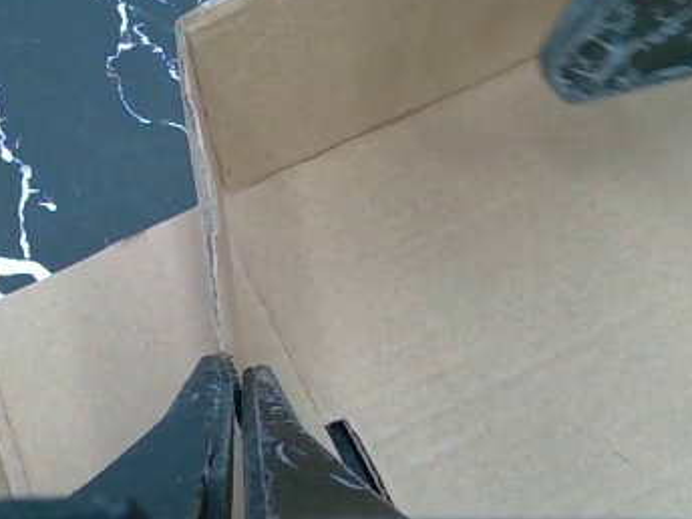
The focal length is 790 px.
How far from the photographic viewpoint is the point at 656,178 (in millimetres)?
184

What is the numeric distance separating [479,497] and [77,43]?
0.537 ft

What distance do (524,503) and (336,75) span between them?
0.096m

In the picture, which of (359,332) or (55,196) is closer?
(359,332)

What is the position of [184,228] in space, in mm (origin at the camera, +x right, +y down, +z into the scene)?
(-39, -8, 187)

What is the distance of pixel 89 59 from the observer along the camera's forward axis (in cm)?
21.7

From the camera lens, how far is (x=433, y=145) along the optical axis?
0.622ft

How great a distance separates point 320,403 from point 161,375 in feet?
0.116

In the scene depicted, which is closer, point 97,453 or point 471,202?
point 97,453

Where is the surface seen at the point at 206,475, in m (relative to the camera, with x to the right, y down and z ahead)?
(-0.016, 0.025, 0.089)

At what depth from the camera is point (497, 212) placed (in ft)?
0.596

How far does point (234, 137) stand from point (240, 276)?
3.1cm

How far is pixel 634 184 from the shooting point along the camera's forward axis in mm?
183

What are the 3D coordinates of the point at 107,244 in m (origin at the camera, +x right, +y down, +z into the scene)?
(-0.059, -0.004, 0.188)

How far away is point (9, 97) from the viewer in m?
0.212

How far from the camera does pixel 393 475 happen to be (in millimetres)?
156

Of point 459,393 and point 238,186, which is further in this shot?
point 238,186

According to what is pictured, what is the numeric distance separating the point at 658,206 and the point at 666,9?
0.230ft

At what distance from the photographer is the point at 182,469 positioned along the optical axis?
9.0cm

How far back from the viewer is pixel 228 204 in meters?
0.185

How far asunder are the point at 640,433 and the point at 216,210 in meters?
0.097
